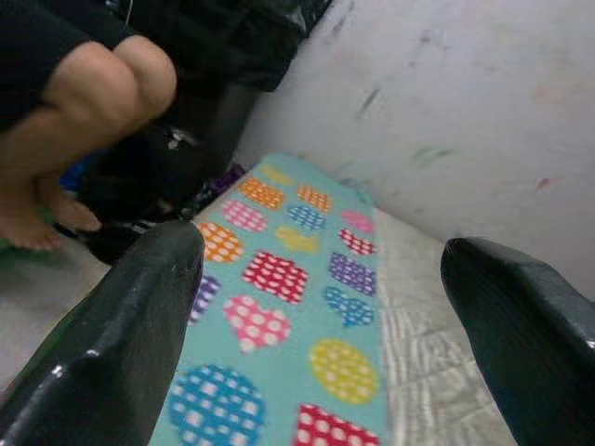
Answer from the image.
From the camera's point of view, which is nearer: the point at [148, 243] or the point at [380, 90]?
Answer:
point at [148, 243]
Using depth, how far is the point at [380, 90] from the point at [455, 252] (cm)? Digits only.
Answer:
135.8
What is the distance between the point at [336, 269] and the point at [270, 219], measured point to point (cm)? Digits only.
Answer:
21.0
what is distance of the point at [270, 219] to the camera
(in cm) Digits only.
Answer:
96.8
